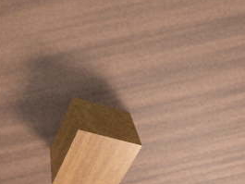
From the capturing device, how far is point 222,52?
0.162 metres

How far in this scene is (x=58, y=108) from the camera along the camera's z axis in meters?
0.161

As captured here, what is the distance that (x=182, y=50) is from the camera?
158 millimetres

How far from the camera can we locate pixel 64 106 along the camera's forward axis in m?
0.161

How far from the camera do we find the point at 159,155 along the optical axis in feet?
0.615

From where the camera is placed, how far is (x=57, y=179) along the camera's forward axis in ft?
0.498

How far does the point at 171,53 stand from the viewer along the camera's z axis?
15.7cm

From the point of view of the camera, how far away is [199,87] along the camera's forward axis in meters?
0.170

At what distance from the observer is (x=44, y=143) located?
0.169 meters
